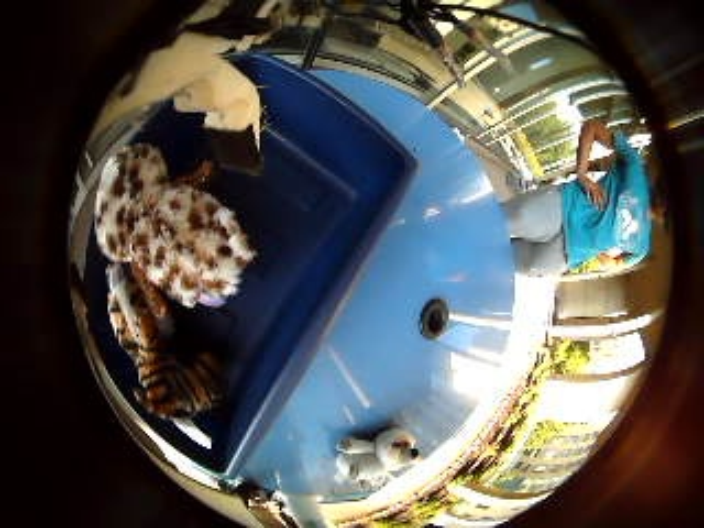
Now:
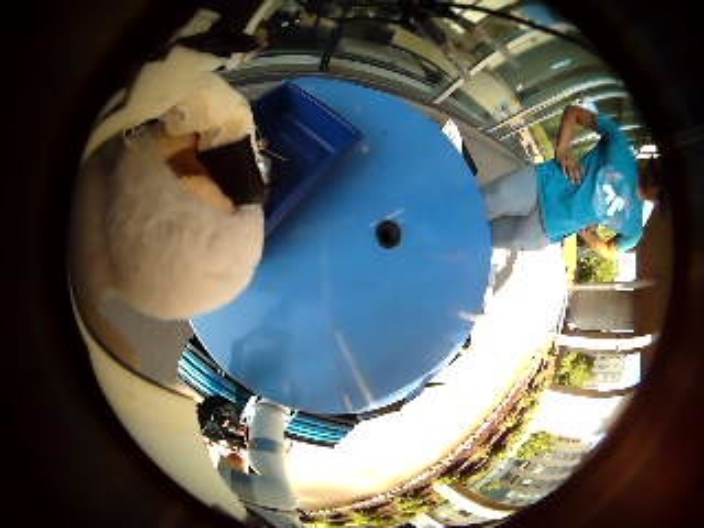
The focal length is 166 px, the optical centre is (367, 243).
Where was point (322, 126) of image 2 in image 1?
[325, 138]
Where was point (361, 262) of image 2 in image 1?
[404, 371]
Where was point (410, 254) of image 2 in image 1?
[457, 331]
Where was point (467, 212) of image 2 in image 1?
[499, 250]
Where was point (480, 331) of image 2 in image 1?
hidden
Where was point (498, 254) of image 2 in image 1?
hidden
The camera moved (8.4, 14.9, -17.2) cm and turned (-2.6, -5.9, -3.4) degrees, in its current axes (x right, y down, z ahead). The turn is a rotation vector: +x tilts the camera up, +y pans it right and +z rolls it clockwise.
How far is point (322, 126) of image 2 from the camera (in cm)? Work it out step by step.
Match in image 1: (325, 138)
Lens distortion: too large to triangulate
Depth by eye ≈ 32.9 cm
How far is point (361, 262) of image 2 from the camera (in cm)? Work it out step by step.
Match in image 1: (404, 371)
Lens distortion: too large to triangulate
Depth by eye ≈ 39.2 cm
